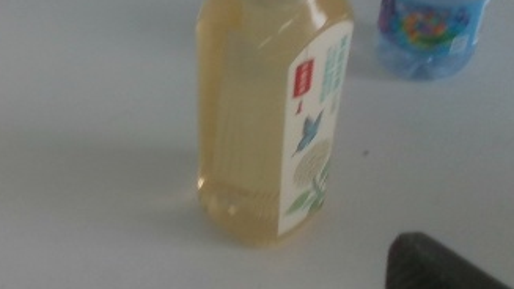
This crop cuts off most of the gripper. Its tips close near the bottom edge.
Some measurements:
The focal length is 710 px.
How big is the sideways gap from the hand to the tea bottle at (269, 99), and which way in inches? -> Right 1.9 inches.
camera to the tea bottle at (269, 99) distance pls
Give it in inches. -> 12.6 inches.
